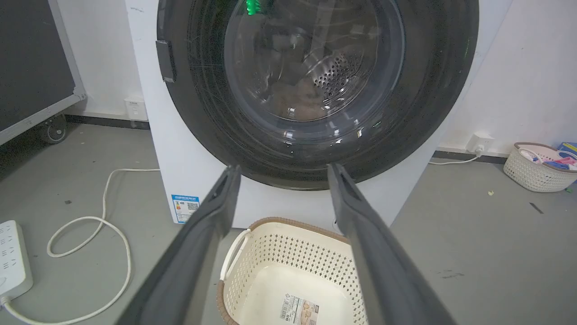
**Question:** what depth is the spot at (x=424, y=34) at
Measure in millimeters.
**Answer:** Looks like 327 mm.

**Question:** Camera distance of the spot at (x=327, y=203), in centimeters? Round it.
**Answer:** The camera is 56 cm from the spot at (x=327, y=203).

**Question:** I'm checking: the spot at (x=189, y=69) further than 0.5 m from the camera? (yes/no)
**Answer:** No.

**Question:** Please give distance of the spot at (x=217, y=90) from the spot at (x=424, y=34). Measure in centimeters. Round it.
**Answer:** ~35 cm

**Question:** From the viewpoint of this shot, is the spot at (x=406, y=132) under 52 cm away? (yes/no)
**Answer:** Yes.

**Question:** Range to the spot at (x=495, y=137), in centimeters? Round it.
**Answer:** Estimated at 107 cm.

